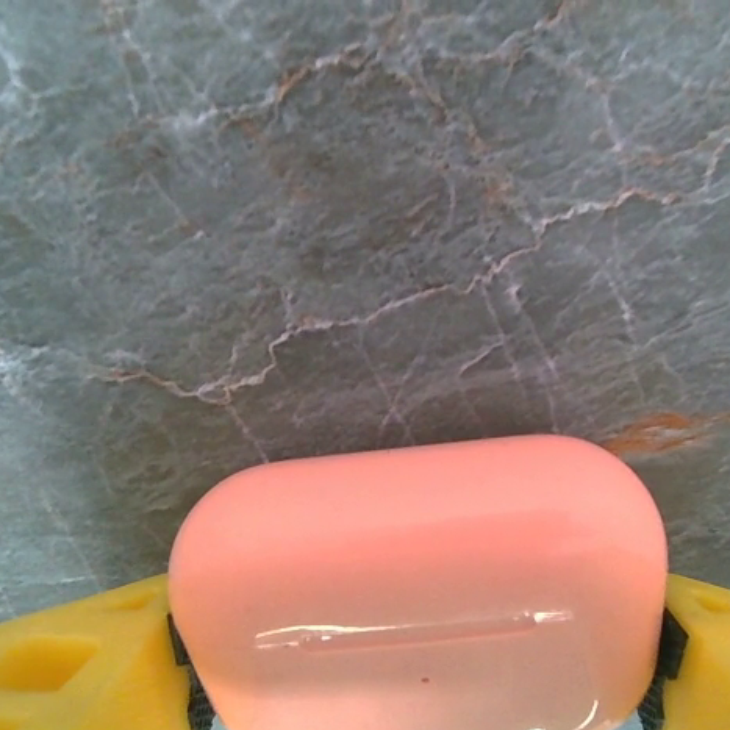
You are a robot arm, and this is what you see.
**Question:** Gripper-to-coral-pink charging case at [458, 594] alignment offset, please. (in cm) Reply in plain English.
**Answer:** 0.3 cm to the right and 2.0 cm up, then it's aligned.

